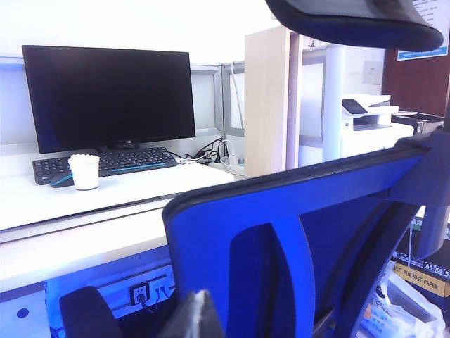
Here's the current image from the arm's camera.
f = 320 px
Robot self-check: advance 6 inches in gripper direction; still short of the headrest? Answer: yes
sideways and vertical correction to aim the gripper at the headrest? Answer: right by 4.9 inches and up by 2.2 inches
